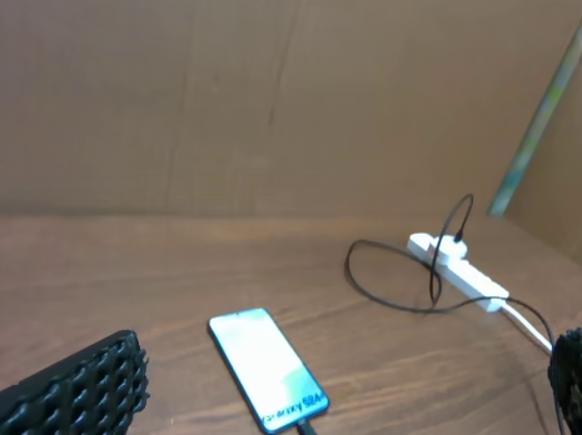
With 10 centimetres more along my pointing direction, would I still be short of the phone at pixel column 282, row 390?
Answer: Yep
In the left-right direction, how far is the phone at pixel column 282, row 390 from the fingers?
Answer: 5.8 centimetres left
